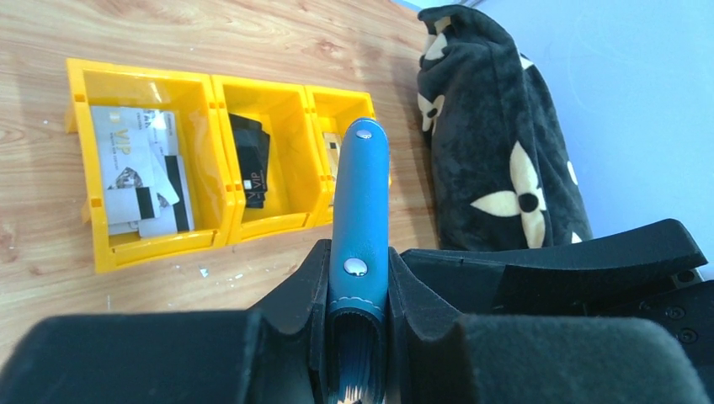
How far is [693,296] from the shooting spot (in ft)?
0.465

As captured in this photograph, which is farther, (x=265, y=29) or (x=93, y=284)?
(x=265, y=29)

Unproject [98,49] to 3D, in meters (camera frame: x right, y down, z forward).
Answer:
(-0.281, -0.166, 0.380)

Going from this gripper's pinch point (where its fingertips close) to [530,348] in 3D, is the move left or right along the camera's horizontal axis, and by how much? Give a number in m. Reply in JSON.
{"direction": "right", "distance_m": 0.016}

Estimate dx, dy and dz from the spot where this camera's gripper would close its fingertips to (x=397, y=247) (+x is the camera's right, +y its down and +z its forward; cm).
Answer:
(6.0, 5.3, 48.4)

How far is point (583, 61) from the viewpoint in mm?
728

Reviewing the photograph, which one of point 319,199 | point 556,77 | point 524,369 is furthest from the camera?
point 556,77

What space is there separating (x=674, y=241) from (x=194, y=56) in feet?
1.629

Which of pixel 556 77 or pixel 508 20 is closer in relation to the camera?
pixel 556 77

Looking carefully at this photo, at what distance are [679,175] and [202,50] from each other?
0.805 m

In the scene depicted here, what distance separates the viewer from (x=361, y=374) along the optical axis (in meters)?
0.103

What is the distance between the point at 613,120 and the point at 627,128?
0.029 m

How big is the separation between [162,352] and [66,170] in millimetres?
411

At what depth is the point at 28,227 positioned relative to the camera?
1.039 feet

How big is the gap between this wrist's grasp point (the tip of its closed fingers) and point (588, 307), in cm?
11.1

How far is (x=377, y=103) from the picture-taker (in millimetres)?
670

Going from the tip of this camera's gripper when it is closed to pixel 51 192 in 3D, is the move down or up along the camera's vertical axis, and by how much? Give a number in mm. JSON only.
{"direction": "up", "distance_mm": 31}

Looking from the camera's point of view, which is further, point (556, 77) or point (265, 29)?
point (556, 77)

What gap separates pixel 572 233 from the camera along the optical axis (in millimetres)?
561

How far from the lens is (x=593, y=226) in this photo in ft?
2.462

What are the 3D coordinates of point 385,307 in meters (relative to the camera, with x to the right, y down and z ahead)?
(0.006, 0.029, 0.104)

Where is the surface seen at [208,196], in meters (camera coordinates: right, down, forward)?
(-0.166, -0.010, 0.387)

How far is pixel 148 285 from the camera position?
1.212 ft

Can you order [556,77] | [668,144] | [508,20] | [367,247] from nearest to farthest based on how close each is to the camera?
[367,247]
[668,144]
[556,77]
[508,20]

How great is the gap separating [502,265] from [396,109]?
586mm

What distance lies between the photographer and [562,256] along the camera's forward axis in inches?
6.25

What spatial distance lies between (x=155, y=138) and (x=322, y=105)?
0.730 feet
